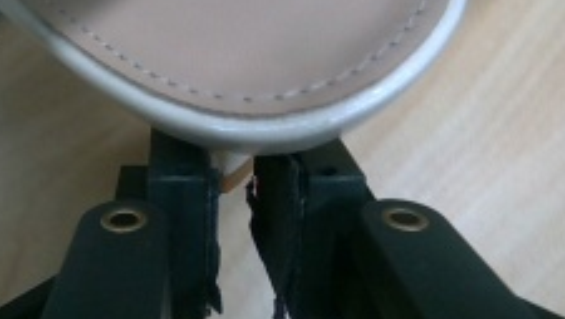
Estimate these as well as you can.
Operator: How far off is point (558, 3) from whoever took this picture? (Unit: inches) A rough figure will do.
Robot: 8 inches
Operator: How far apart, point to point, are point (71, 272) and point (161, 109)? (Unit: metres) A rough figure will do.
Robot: 0.03 metres
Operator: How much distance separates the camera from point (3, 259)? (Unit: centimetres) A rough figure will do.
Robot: 14 centimetres
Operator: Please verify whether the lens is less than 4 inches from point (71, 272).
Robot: yes
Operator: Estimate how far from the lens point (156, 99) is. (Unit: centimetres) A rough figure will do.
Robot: 8 centimetres
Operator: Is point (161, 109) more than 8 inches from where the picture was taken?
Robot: no
